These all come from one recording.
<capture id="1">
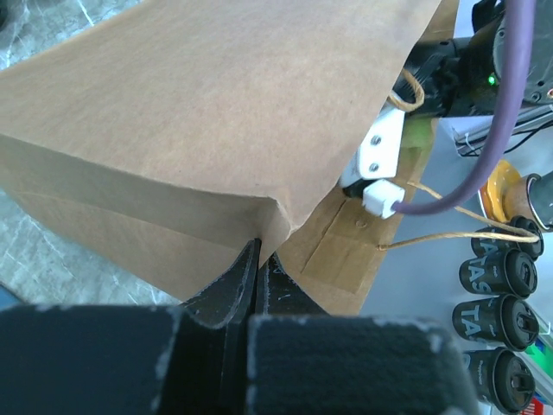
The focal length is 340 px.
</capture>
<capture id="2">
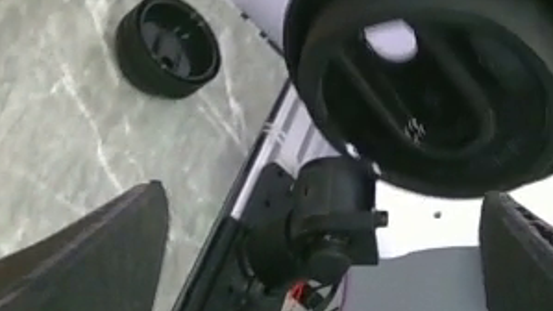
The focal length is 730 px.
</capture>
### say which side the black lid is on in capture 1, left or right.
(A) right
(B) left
(A) right

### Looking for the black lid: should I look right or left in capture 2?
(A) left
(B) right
(A) left

